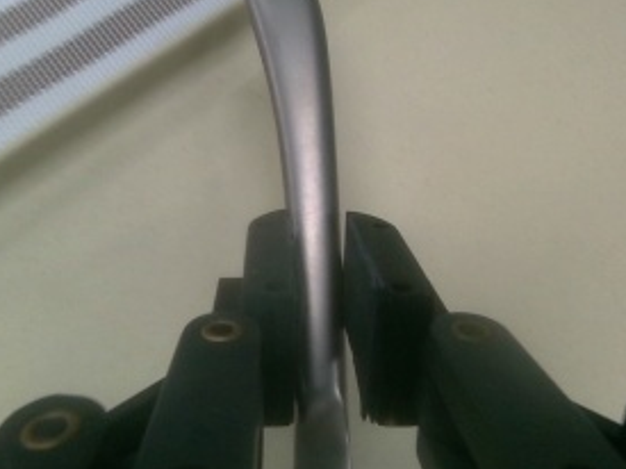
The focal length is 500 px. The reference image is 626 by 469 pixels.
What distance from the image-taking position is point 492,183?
0.161 meters

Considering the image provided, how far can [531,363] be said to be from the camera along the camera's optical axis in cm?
6.7

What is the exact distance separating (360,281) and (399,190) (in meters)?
0.076

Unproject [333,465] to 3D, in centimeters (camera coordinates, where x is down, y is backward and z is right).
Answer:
(3.8, -8.3, 0.3)

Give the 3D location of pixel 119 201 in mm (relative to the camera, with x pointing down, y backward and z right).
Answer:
(-10, -140, -57)

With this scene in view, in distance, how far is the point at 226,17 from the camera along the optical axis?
0.493 feet

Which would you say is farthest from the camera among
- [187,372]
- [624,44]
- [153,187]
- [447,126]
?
[624,44]

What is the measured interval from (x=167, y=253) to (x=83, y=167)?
3.6 centimetres

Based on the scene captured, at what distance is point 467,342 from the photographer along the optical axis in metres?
0.071

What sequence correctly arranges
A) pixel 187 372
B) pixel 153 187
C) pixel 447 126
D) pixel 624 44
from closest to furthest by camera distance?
1. pixel 187 372
2. pixel 153 187
3. pixel 447 126
4. pixel 624 44

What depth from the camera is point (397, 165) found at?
157 mm

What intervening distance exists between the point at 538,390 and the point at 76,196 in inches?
4.96

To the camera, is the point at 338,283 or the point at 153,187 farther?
the point at 153,187

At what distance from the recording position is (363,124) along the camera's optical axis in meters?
0.159

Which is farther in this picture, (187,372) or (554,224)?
(554,224)

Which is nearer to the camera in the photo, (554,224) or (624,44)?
(554,224)

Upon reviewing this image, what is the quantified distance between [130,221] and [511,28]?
5.70 inches

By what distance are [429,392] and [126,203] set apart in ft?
0.336

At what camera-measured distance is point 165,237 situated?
0.459ft

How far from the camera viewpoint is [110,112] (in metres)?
0.141

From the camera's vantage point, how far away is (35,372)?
0.414 feet

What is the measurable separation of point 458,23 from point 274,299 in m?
0.139

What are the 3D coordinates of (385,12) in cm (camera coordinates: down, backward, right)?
(-7.6, -17.0, 2.5)
